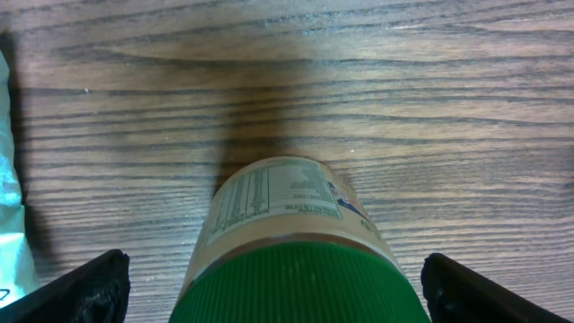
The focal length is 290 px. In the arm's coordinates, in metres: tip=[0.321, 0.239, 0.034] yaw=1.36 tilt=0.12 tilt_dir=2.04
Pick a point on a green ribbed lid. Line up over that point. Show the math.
Green ribbed lid: at (296, 282)
Spot straight below the gripper: (275, 206)
Offset right in the picture ≈ 0.000 m
Offset up in the picture ≈ 0.023 m (as if seen from straight overhead; perspective puts the point's pixel below the landing spot)
Picture right, in the arm's axes = (cos(yaw), sin(yaw)) = (cos(1.36), sin(1.36)) = (0.209, 0.978)
Picture up, in the arm's axes = (-sin(yaw), cos(yaw)) = (-0.978, 0.209)
Move = offset right × picture right + offset up × picture up = 0.000 × (0.209, 0.978) + 0.023 × (-0.978, 0.209) = (-0.022, 0.005) m
Target = tip + move = (0.321, 0.239) + (-0.022, 0.005) = (0.299, 0.244) m
Distance to move = √((-0.022)² + 0.005²) = 0.023 m
Lined up before the move (within 0.02 m)? 0.023 ≥ 0.02, so no
